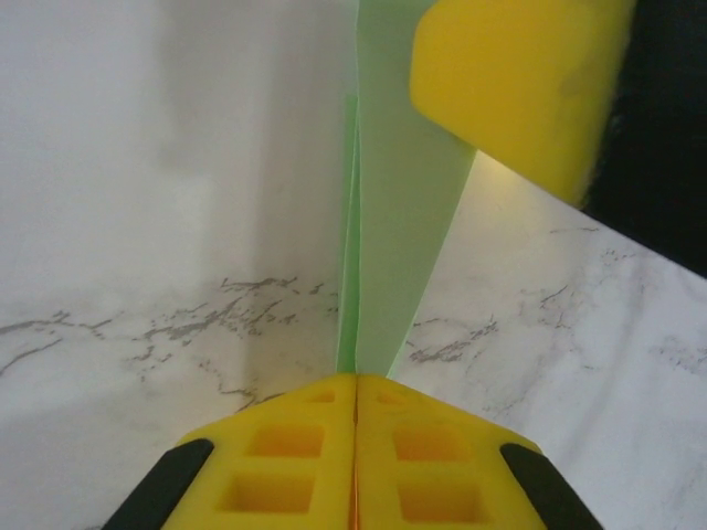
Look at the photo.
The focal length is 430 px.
Let me know the depth of the surface at (x=165, y=293). [cm] Digits only.
7.6
Estimate how far from the lens the surface at (x=106, y=231) is. [cm] Digits only.
7.1
Which object has the greater depth, the surface at (x=77, y=409) or the surface at (x=371, y=269)?
surface at (x=371, y=269)
From the camera, how far is the surface at (x=587, y=245), in cm? Digits only.
13.8
The surface at (x=106, y=231) and the surface at (x=77, y=409): distance, in cm? Digits only.
3.0
Looking at this photo, what's the depth of the surface at (x=198, y=319), in cm? Digits only.
7.9
